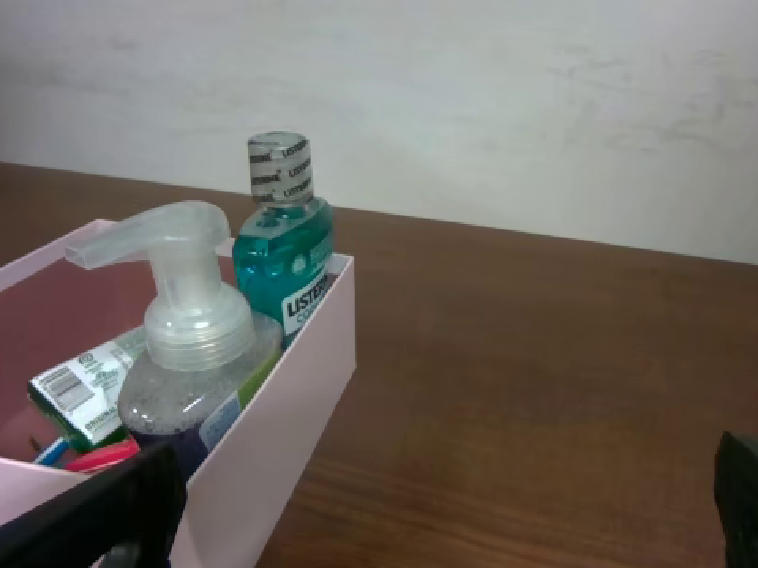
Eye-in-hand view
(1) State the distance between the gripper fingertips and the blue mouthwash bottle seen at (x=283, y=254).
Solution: 19.5 cm
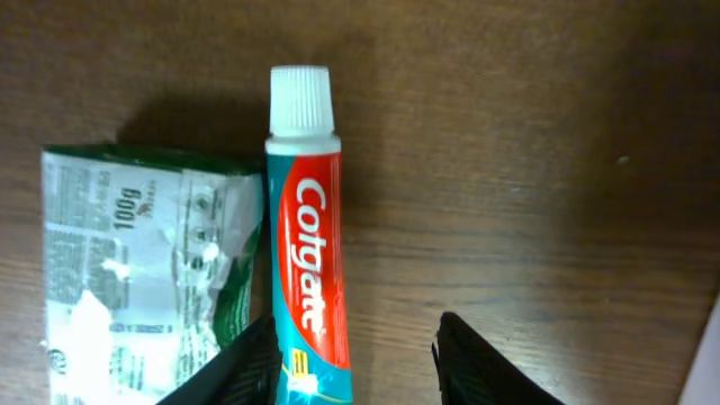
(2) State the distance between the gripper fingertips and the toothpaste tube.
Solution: 3.1 cm
